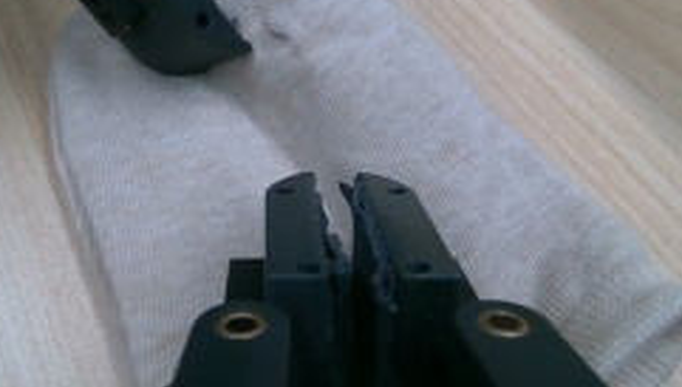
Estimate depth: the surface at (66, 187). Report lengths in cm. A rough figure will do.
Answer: about 11 centimetres
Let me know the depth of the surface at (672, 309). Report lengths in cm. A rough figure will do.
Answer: about 9 centimetres
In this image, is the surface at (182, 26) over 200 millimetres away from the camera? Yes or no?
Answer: no
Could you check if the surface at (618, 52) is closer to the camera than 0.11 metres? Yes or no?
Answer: no
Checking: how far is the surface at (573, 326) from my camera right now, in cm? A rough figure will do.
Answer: about 9 centimetres
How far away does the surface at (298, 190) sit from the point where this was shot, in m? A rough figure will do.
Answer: about 0.09 metres
